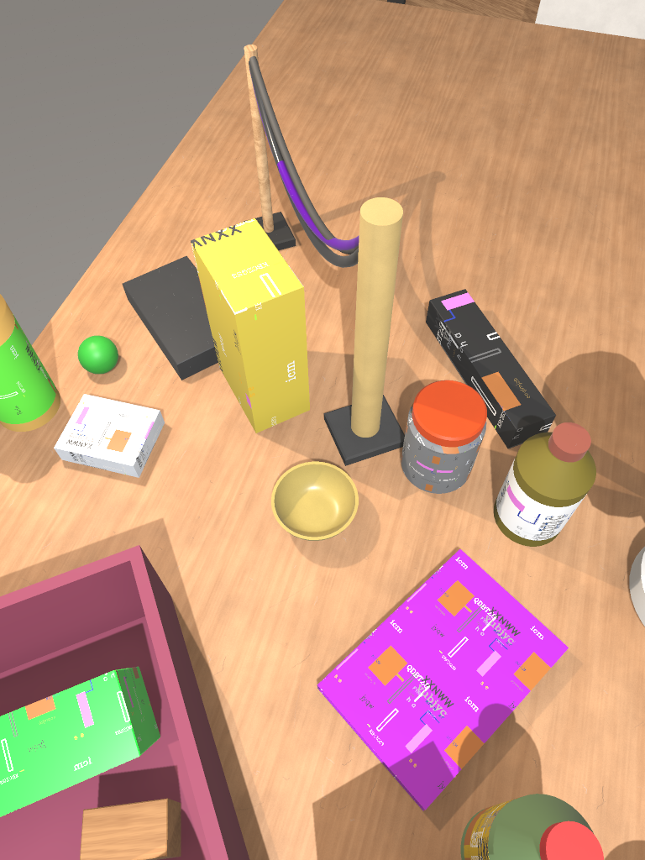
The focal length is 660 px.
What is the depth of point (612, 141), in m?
0.970
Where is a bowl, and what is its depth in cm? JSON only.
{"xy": [314, 500], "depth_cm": 65.4}
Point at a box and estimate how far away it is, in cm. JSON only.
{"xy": [255, 322], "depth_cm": 56.7}
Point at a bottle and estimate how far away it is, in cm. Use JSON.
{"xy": [545, 485], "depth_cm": 54.6}
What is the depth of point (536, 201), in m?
0.900
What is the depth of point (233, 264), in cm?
57.6
